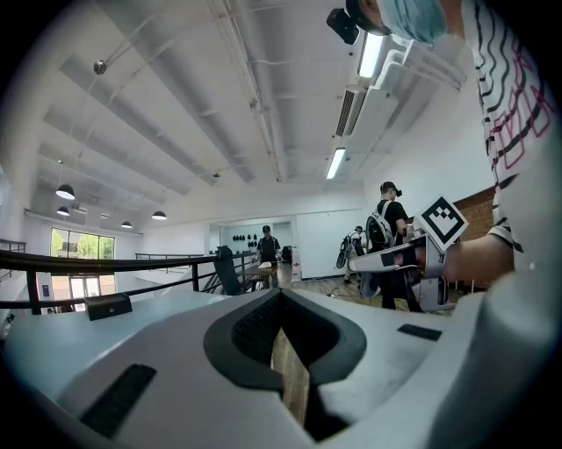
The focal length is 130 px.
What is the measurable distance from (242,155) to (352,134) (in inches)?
114.73

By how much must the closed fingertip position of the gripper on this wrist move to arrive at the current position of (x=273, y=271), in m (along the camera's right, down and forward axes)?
(-0.119, 0.782, 2.159)

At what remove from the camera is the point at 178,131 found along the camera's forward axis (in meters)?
2.415

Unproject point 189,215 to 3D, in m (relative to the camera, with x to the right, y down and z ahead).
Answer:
(-3.860, -0.381, 5.043)

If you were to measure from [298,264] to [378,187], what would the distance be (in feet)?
11.921

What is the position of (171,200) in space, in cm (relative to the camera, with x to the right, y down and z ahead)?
(-508.2, -112.4, 521.3)

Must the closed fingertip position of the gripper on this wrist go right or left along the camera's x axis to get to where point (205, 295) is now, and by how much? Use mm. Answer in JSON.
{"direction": "left", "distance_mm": 576}

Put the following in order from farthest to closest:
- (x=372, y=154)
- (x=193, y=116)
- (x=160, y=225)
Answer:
(x=160, y=225) > (x=372, y=154) > (x=193, y=116)

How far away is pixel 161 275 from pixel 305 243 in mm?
6073

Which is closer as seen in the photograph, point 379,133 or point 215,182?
point 379,133

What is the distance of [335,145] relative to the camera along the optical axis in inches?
115.68

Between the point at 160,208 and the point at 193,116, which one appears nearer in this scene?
the point at 193,116

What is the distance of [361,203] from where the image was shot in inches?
169.40

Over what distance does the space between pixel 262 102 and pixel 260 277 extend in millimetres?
3034

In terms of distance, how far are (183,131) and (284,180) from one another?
3413 millimetres

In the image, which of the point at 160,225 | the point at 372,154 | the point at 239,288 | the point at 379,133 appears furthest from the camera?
the point at 160,225

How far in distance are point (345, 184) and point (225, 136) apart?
418.6 centimetres

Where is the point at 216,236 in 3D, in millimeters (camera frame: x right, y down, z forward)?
(-2803, 540, 5559)

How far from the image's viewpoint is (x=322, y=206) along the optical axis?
14.737 feet

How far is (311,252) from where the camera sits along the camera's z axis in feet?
14.258

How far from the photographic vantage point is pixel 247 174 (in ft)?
15.175

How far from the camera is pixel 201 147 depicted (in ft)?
10.172

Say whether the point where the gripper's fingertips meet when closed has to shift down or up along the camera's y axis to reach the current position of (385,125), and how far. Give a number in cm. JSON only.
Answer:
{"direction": "up", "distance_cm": 219.5}

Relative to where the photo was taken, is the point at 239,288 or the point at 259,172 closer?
the point at 239,288

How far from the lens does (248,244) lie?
5828 millimetres

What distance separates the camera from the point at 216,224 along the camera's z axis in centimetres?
546.1

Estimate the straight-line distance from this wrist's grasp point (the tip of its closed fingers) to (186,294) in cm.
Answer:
118.5
